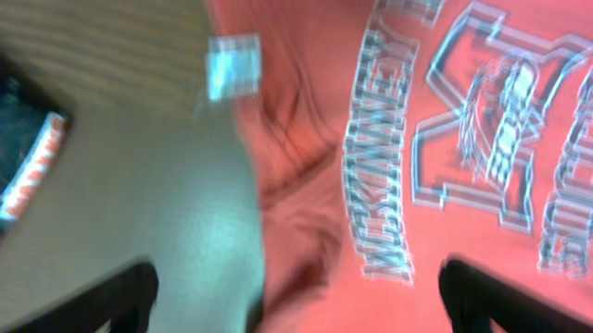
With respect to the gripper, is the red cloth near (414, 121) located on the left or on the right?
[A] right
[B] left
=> A
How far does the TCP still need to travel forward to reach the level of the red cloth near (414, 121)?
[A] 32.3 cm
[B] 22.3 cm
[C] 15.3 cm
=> C
